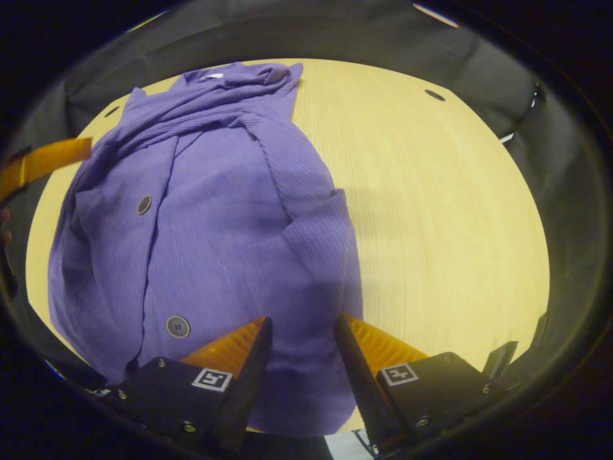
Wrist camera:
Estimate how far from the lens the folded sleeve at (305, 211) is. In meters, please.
0.145 m.
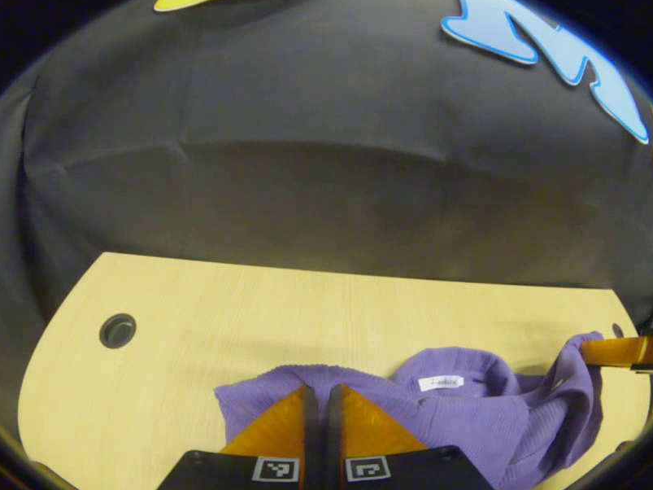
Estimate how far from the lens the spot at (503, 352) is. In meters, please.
0.265 m.
